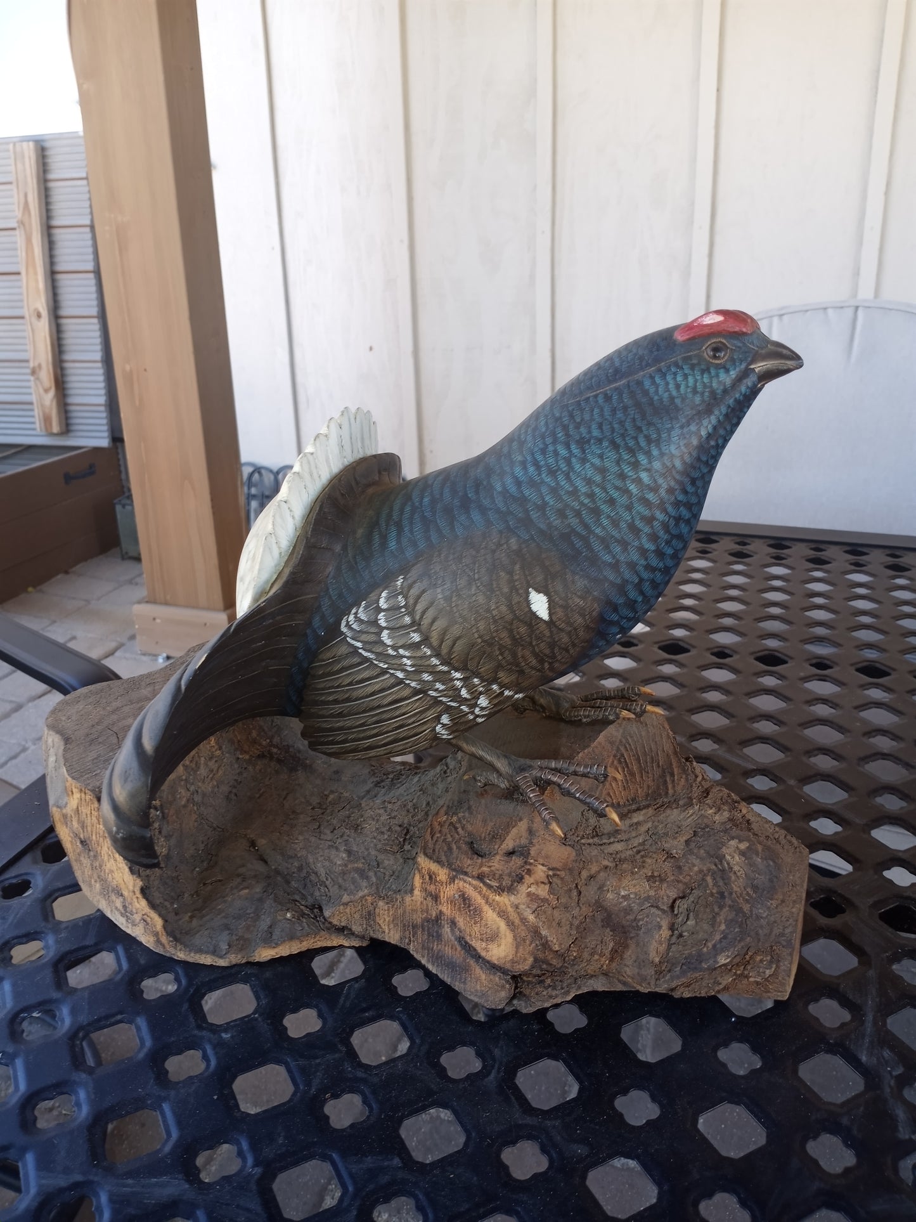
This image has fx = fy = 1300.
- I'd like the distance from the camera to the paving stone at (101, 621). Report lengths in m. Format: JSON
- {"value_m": 2.31}
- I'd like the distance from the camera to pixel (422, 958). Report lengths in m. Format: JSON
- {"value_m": 0.88}
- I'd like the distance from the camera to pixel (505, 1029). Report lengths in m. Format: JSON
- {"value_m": 0.84}
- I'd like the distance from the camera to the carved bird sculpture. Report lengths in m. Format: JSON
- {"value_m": 0.85}
